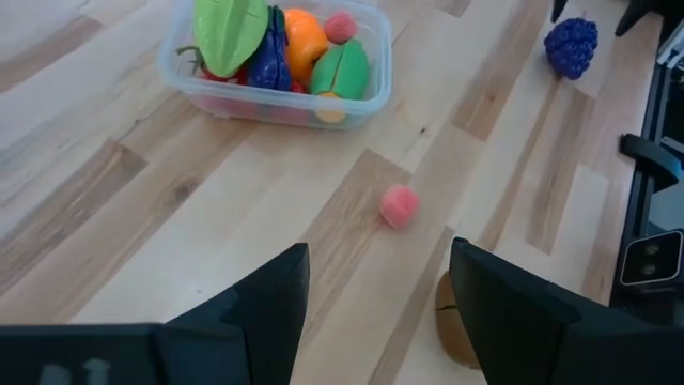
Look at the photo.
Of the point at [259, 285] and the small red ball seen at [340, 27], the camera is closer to the point at [259, 285].
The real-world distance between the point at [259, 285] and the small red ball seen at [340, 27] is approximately eleven inches.
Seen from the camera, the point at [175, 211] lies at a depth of ten inches.
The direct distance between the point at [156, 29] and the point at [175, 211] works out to eight inches.
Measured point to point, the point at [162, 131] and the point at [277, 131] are four inches apart.
